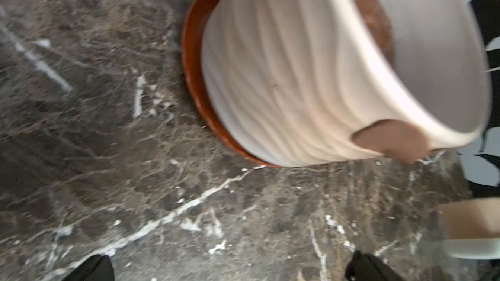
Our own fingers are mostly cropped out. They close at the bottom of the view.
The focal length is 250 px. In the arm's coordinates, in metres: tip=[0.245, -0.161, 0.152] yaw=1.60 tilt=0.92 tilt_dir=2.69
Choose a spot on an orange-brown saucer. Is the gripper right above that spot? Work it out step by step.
Orange-brown saucer: pixel (193, 35)
Going straight down, the gripper lands at: (146, 236)
Error right in the image ≈ 0.025 m
Error up in the image ≈ 0.179 m
Image right, in the arm's axes = (cos(yaw), sin(yaw)) = (cos(1.60), sin(1.60)) = (-0.029, 1.000)
Image up, in the arm's axes = (-sin(yaw), cos(yaw)) = (-1.000, -0.029)
Move = error right × image right + error up × image up = 0.025 × (-0.029, 1.000) + 0.179 × (-1.000, -0.029) = (-0.180, 0.020) m
Goal = tip + move = (0.245, -0.161) + (-0.180, 0.020) = (0.065, -0.141) m
Distance to move = √((-0.180)² + 0.020²) = 0.181 m
Lined up (within 0.02 m)? 0.181 ≥ 0.02, so no
